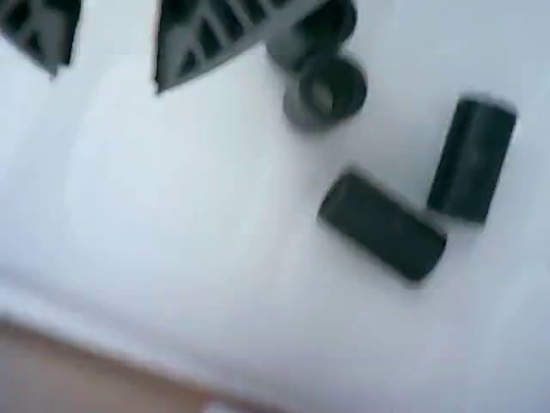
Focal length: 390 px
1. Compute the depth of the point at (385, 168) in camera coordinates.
265 mm or so.
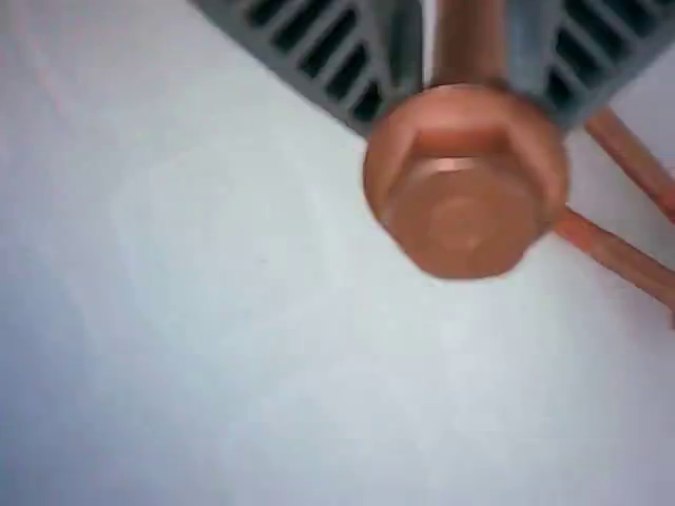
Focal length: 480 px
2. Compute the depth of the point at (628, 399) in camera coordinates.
259 mm or so.
